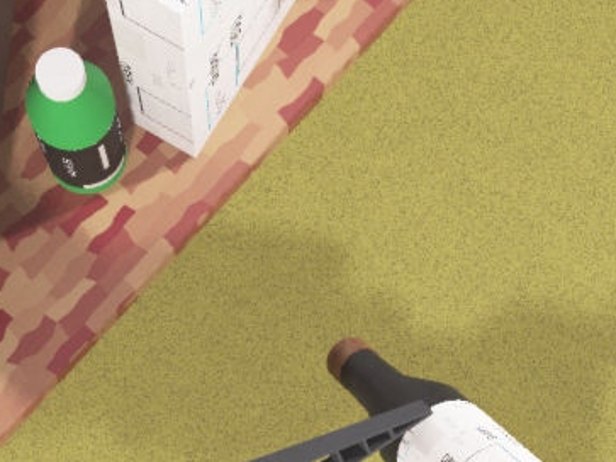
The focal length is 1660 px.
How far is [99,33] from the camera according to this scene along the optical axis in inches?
47.29

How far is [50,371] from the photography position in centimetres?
114.0

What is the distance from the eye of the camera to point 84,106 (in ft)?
3.383

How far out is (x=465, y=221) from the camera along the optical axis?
2.131 m

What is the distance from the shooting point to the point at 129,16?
96.5cm
